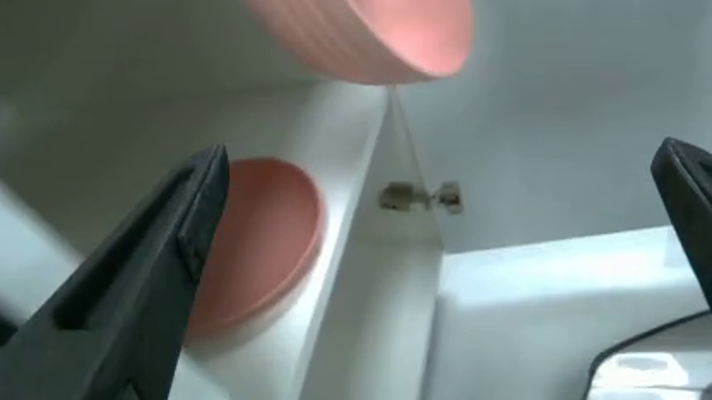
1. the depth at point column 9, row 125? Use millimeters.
~721 millimeters.
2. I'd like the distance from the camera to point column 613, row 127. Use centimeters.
~58.5 centimeters.
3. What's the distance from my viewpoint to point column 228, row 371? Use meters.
~0.412 meters.
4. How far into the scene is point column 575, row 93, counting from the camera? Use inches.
~22.1 inches.
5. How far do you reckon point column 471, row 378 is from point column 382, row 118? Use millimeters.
~410 millimeters.
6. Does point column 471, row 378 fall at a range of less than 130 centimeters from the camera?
Yes.
